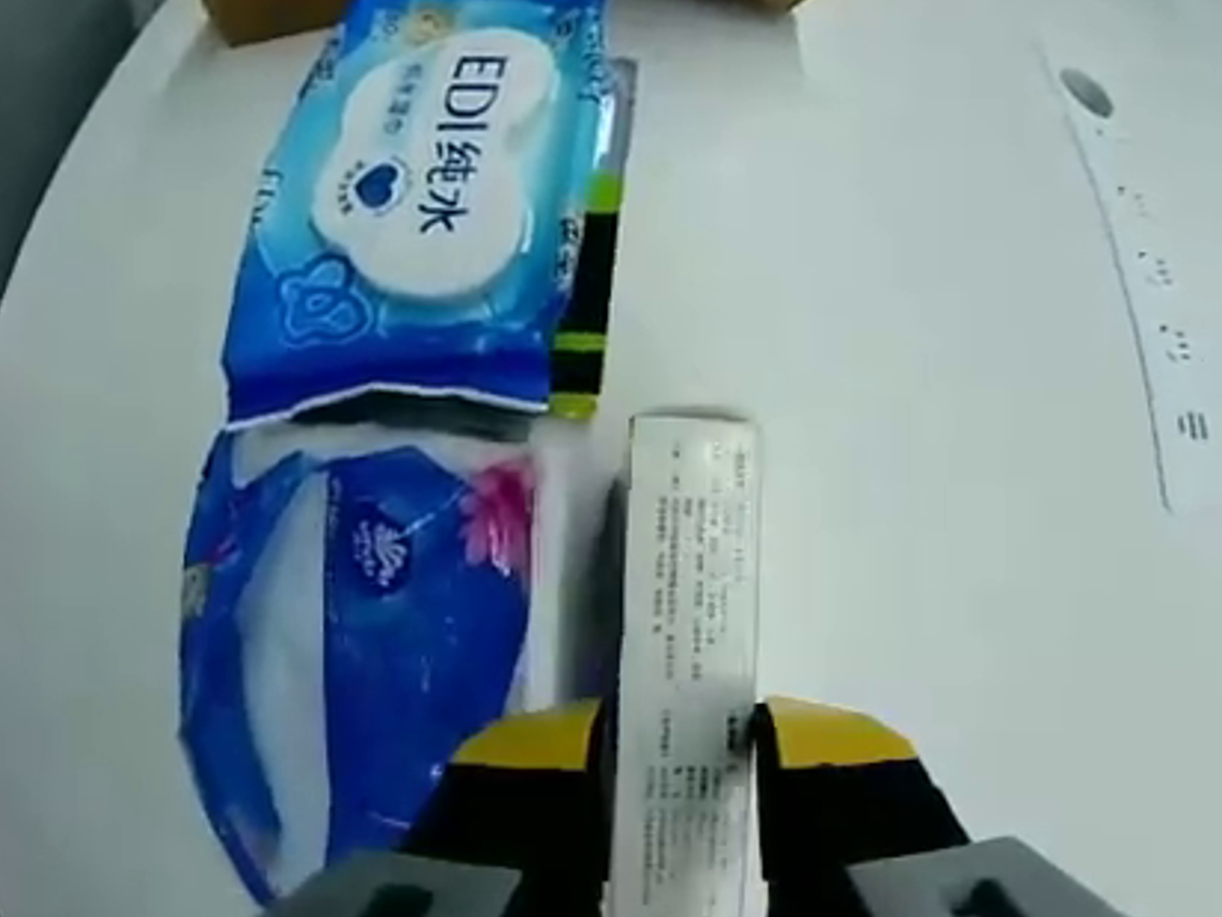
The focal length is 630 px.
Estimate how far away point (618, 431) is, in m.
0.19
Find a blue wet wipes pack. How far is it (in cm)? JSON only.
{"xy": [413, 247], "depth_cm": 16.4}
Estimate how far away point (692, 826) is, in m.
0.10
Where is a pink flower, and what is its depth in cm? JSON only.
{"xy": [496, 508], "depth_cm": 14.3}
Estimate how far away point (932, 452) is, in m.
0.20
